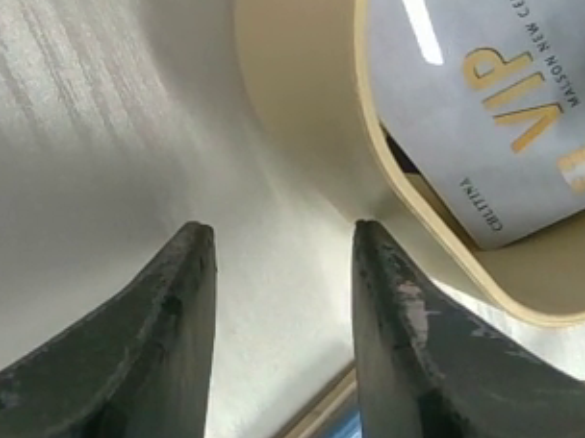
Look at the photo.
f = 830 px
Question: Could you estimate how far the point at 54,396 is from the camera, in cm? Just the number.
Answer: 7.6

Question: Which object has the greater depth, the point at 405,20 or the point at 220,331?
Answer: point at 220,331

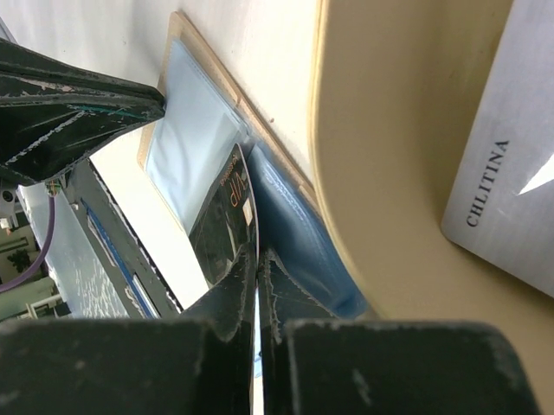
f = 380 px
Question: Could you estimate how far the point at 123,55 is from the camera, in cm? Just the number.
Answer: 22.2

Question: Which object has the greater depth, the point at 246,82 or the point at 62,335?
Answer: point at 246,82

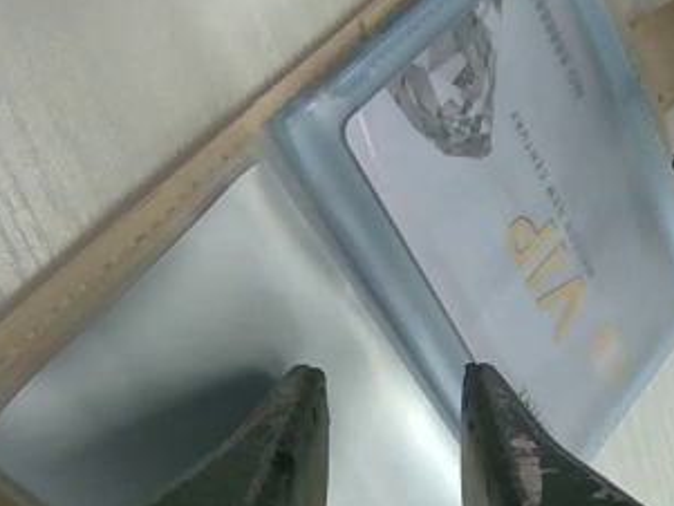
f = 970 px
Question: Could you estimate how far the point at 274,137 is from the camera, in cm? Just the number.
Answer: 14.9

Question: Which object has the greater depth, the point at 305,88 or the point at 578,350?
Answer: point at 578,350

